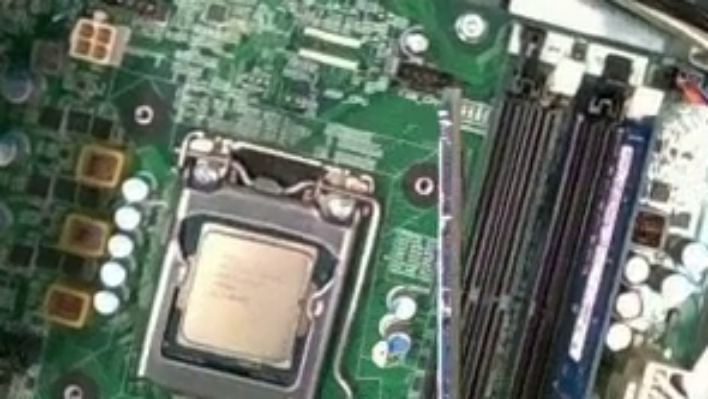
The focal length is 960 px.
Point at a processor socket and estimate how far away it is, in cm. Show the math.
Pixel: (262, 280)
Edges: (163, 268), (354, 306)
Span in pixels = √((354 - 163)² + (306 - 268)²) = 195 px
Physical span ≈ 5.0 cm
Distance from the camera = focal length × physical span / span in pixels = 960 × 5.0 / 195 = 24.6 cm
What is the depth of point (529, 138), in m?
0.248
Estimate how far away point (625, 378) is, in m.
0.239
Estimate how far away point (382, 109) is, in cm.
25.1
